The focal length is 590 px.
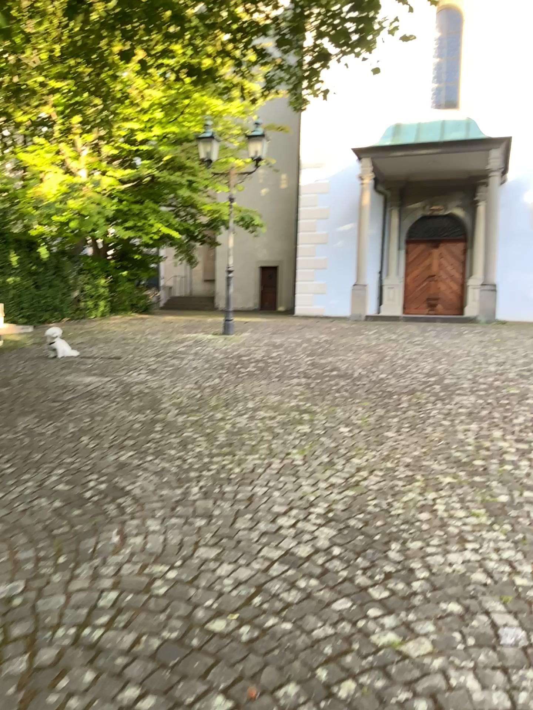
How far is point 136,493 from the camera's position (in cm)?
310

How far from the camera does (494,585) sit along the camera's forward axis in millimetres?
2164

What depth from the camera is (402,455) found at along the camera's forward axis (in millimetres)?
3666

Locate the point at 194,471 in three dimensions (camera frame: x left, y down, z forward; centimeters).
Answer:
(41, 72, 342)

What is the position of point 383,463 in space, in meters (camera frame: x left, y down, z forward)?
(-0.70, 0.69, 3.52)

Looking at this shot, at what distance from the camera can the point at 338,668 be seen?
69.1 inches

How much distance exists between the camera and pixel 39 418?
4.79m

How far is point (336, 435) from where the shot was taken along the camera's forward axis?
409cm

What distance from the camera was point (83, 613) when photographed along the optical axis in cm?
208

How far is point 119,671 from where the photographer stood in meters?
1.80

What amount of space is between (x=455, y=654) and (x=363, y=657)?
280mm

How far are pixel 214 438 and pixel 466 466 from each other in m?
1.66

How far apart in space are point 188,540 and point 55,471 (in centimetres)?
131

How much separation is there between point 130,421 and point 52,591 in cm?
244

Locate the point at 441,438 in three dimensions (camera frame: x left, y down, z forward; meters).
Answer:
(-1.19, 0.62, 3.98)

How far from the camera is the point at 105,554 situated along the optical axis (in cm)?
246
